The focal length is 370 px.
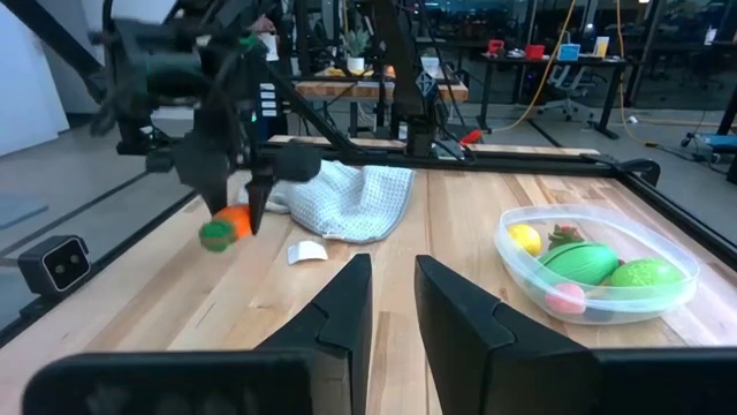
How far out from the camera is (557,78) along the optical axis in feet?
12.990

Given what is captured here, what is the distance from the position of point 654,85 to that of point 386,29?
472.8 centimetres

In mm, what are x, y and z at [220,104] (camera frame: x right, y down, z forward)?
(-135, -95, 347)

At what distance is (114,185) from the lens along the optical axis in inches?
107.95

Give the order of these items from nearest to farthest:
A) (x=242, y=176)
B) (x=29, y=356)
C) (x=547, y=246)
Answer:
1. (x=29, y=356)
2. (x=547, y=246)
3. (x=242, y=176)

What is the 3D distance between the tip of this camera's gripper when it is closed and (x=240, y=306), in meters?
0.310

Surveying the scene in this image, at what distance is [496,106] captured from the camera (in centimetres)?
430.4

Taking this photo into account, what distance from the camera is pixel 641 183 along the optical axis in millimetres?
631

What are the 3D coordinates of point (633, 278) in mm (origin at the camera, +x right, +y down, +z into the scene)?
(253, 67, 351)

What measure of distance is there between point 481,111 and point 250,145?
12.953ft

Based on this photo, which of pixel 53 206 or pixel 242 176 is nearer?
pixel 242 176

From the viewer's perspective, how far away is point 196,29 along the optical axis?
0.328m

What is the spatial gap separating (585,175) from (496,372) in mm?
751

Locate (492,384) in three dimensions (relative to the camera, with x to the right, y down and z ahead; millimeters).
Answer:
(21, 30, 63)

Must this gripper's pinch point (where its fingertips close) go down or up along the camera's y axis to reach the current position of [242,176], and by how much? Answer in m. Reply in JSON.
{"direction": "up", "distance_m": 0.073}

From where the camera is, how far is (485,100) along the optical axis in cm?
398.5

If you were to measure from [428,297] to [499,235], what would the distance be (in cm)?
34.5

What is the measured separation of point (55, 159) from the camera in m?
3.215

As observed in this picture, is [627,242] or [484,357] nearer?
[484,357]

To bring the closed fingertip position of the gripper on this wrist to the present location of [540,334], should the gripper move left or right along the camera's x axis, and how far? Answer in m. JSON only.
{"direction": "right", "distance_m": 0.019}

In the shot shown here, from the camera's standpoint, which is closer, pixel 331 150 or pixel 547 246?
pixel 547 246

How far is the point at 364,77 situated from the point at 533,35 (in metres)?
2.737

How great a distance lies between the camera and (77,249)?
15.30 inches

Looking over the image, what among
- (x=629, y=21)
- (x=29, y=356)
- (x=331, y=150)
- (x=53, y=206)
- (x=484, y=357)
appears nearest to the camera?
(x=484, y=357)

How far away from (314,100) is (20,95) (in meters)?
3.384

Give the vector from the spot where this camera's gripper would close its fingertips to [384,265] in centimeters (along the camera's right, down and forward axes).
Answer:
(1.0, 5.0, 33.1)

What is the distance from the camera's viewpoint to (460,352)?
0.248 ft
